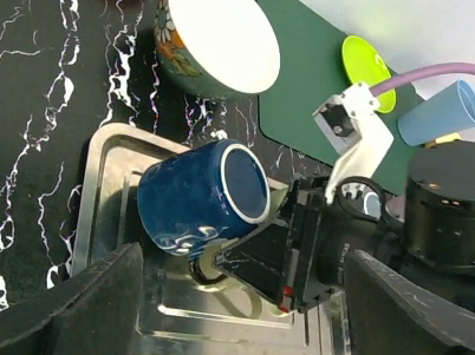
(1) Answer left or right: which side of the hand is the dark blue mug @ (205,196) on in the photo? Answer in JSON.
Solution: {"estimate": "left"}
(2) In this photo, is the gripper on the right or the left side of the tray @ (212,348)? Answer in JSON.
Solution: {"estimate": "right"}
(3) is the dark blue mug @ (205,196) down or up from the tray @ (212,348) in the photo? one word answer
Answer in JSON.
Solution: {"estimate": "up"}
